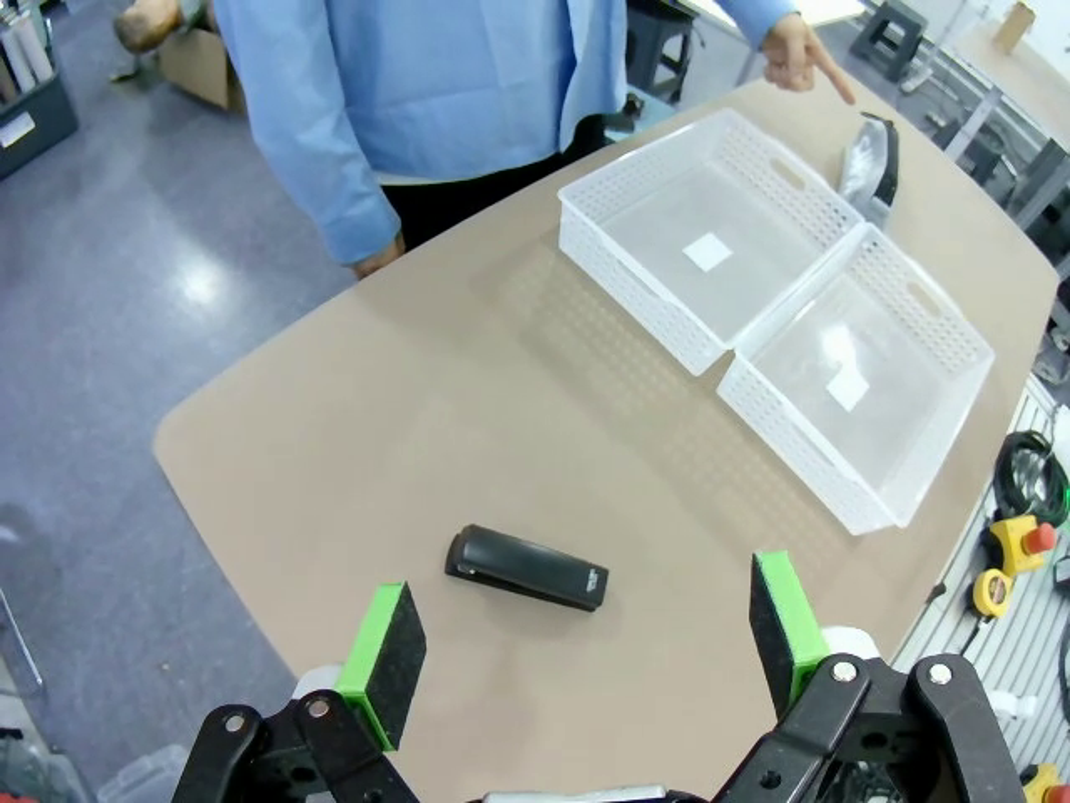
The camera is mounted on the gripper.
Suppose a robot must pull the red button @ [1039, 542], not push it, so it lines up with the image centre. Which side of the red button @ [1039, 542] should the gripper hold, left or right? Left
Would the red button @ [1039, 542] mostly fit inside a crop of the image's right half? Yes
